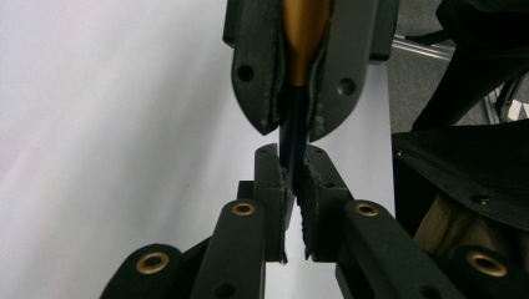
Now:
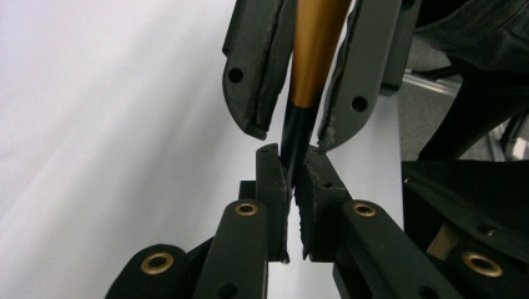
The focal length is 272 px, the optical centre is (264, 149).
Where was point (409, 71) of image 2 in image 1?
[403, 37]
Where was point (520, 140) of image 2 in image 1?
[515, 102]
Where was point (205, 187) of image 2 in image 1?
[187, 178]
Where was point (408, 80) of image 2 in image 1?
[401, 47]
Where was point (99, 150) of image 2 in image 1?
[71, 147]
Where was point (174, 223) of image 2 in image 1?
[156, 219]
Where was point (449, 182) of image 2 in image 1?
[443, 152]
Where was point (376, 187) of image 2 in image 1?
[366, 166]
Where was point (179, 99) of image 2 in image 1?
[154, 86]
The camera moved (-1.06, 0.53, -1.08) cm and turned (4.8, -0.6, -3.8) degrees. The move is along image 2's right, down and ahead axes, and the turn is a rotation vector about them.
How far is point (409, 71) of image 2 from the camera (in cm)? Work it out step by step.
Same point in image 1: (403, 37)
Lens distortion: small
Without the rotation = (403, 37) rotated by (-4.8, 0.6, 3.8) degrees = (409, 71)
Disparity in x = 409 − 409 = 0 px, too small to triangulate
Depth ≈ 139.1 cm
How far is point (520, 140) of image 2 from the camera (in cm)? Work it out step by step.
Same point in image 1: (515, 102)
Lens distortion: small
Without the rotation = (515, 102) rotated by (-4.8, 0.6, 3.8) degrees = (520, 142)
Disparity in y = 142 − 140 = 2 px, too small to triangulate
Depth ≈ 120.3 cm
